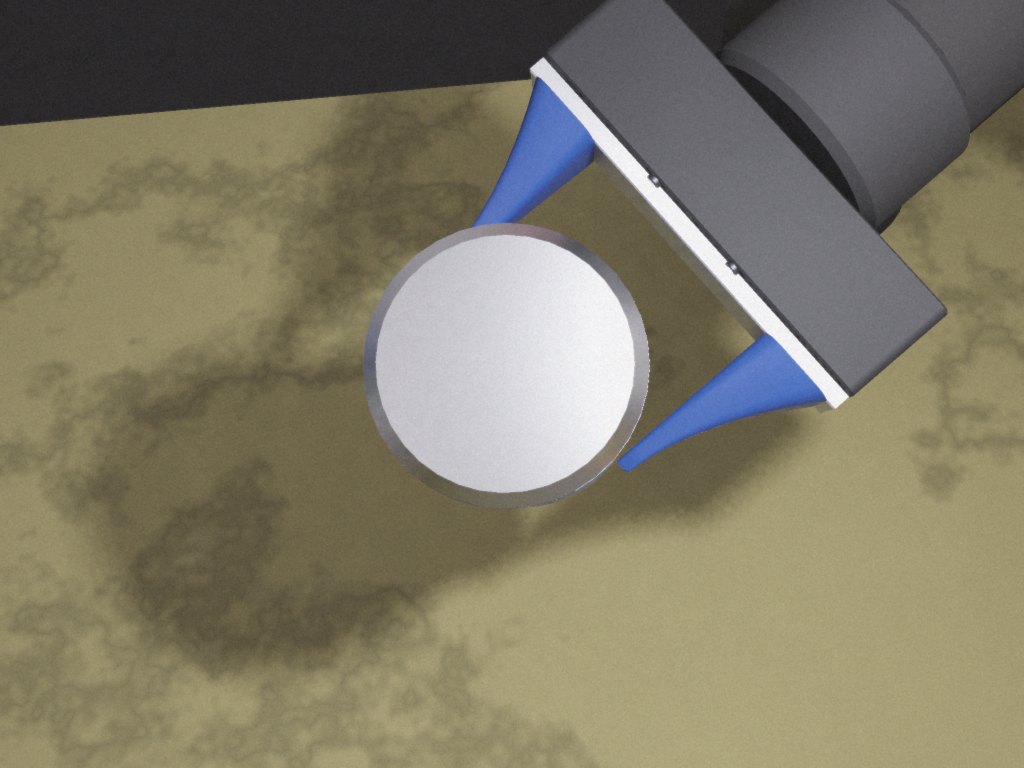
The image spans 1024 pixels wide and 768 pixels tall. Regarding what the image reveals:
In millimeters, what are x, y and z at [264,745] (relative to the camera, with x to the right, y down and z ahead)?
(-105, 153, 560)

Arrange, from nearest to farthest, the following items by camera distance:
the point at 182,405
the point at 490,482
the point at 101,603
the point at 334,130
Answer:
the point at 490,482 → the point at 101,603 → the point at 182,405 → the point at 334,130

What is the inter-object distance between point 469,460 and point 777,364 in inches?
3.81

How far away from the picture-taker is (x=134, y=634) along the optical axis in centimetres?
58.6

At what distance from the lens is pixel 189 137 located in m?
0.739

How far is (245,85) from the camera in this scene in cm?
195.5

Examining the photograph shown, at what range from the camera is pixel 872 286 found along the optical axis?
14.70 inches

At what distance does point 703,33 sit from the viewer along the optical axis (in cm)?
200.5

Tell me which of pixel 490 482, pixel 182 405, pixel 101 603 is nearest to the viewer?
pixel 490 482

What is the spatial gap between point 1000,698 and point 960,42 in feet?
1.051

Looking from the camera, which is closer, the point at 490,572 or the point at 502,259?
the point at 502,259

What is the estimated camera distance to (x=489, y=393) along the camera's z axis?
335mm

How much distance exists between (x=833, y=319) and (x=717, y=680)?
248 millimetres

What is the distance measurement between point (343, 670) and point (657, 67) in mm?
314

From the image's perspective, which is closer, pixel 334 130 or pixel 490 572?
pixel 490 572

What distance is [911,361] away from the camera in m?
0.658

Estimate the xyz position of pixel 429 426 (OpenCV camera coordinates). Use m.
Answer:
(-0.021, 0.011, 0.335)

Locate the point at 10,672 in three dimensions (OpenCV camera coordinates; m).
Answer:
(-0.219, 0.126, 0.577)

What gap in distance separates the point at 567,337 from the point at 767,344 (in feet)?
0.226

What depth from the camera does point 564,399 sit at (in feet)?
1.096

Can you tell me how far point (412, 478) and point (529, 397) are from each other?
0.299 metres

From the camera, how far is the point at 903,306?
1.221ft
